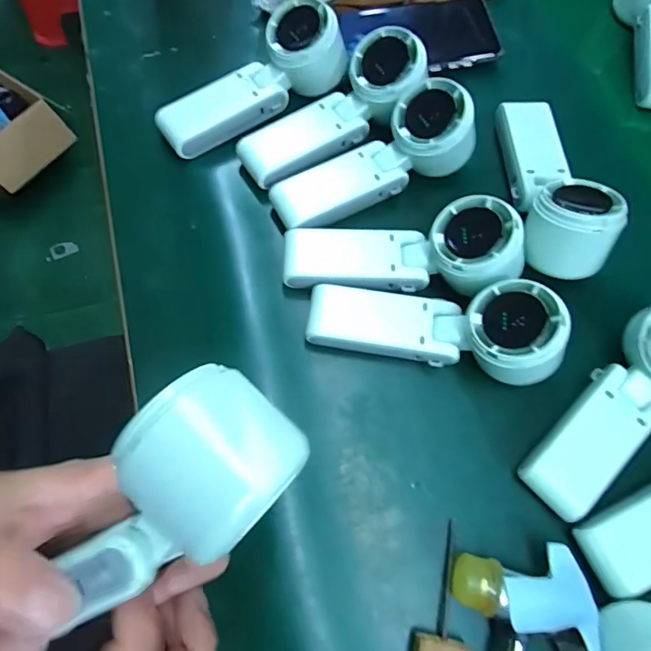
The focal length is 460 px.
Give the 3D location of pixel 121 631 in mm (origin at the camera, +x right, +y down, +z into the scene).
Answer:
(-74, 112, 169)

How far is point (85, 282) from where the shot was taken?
3.568 feet

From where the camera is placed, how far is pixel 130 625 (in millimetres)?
170

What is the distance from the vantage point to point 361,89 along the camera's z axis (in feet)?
1.177

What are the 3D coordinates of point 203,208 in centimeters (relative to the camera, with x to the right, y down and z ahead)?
(-9.5, -9.1, 35.9)

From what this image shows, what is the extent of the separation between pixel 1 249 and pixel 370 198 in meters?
1.085

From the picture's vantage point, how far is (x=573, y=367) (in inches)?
13.00

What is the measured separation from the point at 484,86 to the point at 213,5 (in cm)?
27.2

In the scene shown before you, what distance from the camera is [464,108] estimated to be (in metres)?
0.328

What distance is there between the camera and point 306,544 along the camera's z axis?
280mm

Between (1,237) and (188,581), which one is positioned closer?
(188,581)

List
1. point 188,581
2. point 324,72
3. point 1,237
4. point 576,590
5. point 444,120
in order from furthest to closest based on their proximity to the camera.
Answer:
point 1,237 → point 324,72 → point 444,120 → point 576,590 → point 188,581

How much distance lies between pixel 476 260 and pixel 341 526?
18.7cm

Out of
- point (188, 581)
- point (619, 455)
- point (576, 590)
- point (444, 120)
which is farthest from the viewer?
point (444, 120)

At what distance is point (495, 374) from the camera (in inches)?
12.24

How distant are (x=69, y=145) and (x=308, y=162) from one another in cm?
101.8

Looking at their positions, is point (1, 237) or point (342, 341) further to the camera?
point (1, 237)

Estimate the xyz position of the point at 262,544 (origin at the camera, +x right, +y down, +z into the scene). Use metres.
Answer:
(-0.038, 0.131, 0.276)

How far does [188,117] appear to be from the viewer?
366mm

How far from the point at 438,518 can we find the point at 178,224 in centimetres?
27.8

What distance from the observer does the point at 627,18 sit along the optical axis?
1.504 ft

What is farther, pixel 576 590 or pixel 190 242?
pixel 190 242

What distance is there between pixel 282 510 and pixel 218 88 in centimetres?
32.7
